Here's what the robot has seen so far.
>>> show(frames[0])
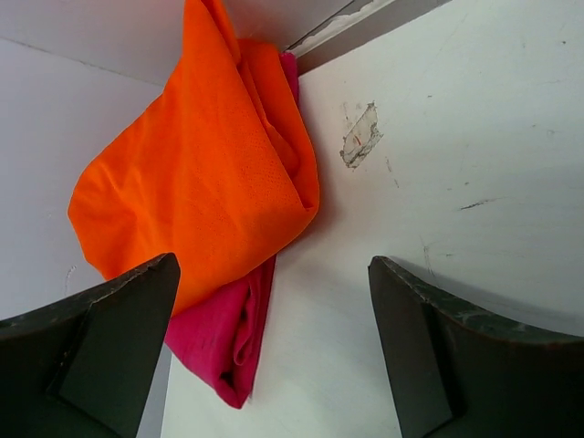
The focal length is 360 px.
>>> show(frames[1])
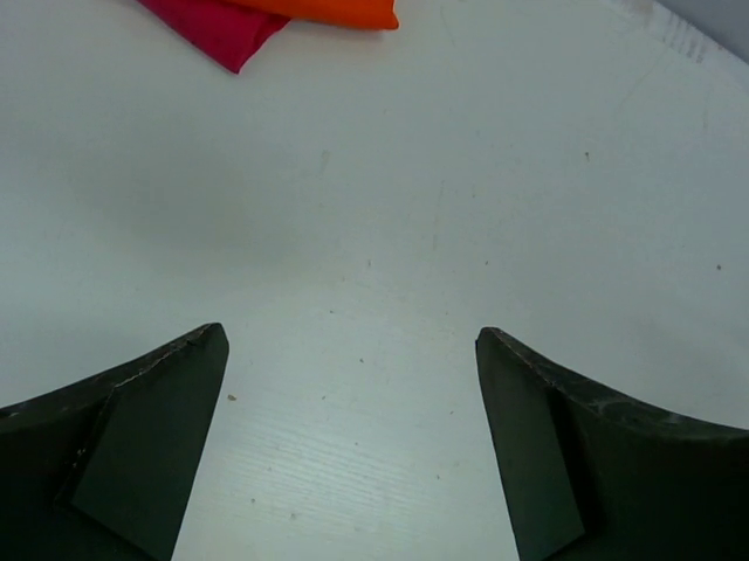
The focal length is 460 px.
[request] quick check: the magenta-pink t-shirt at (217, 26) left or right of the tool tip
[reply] left
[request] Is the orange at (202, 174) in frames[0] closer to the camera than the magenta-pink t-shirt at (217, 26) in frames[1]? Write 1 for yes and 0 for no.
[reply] 1
